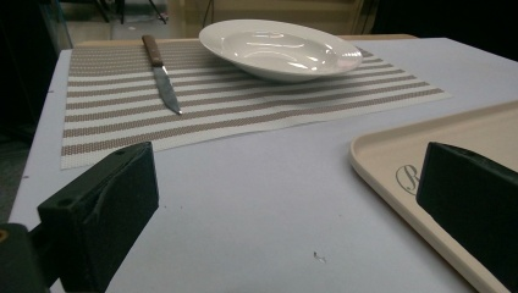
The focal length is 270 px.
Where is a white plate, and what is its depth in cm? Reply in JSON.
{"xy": [285, 51], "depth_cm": 39.8}
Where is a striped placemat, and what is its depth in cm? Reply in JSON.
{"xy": [232, 104], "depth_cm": 27.3}
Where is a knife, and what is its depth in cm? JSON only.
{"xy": [166, 92], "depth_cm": 27.3}
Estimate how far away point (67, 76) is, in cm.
28.4
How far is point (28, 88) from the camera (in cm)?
111.9
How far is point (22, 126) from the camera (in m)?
1.12
